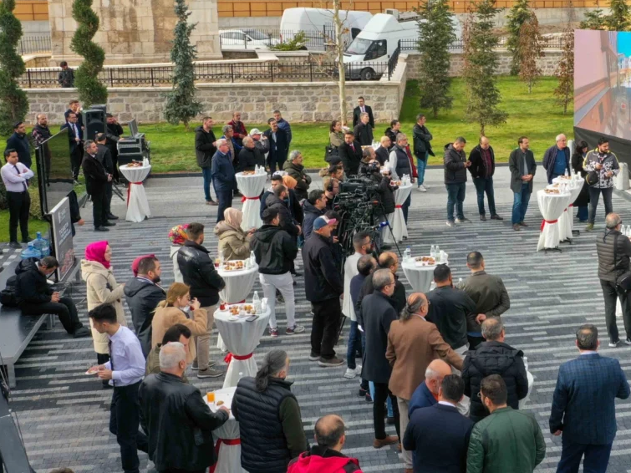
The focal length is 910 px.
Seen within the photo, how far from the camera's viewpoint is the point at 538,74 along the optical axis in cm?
3554

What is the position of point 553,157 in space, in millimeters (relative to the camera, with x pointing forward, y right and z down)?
(14787, 3917, -1300)

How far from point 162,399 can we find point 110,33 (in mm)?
27102

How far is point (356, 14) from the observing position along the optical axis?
41.9 meters

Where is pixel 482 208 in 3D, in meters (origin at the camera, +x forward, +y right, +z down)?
(15.55, 2.88, -0.48)

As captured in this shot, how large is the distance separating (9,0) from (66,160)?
7540mm

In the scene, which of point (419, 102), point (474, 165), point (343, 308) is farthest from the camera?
point (419, 102)

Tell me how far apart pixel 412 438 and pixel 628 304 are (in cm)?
479

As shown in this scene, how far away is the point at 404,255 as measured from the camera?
1060 cm

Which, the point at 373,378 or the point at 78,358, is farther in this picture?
the point at 78,358

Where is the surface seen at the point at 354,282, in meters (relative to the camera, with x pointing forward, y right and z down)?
(8.39, 0.36, 0.42)

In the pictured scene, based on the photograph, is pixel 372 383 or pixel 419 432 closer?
pixel 419 432

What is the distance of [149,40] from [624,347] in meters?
25.0

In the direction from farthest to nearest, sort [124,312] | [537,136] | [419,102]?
1. [419,102]
2. [537,136]
3. [124,312]

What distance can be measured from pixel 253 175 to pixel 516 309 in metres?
5.54

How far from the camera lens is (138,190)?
1610cm

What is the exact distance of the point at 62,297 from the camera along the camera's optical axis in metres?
11.3

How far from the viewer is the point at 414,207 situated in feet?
54.7

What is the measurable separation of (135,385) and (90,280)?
2.20 m

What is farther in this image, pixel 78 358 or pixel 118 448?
pixel 78 358

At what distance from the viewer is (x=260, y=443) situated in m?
5.90

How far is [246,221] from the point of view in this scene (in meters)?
15.0

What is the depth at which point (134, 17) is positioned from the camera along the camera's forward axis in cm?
3133
